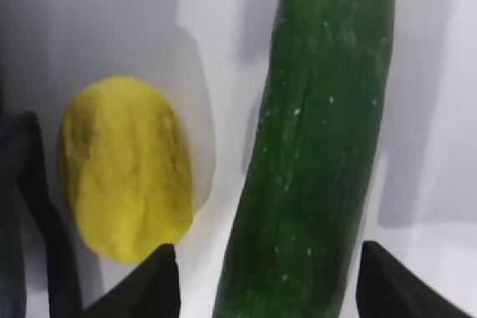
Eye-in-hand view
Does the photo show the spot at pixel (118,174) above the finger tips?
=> yes
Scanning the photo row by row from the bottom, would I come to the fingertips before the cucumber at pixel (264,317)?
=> no
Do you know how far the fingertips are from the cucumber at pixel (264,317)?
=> 0.6 inches
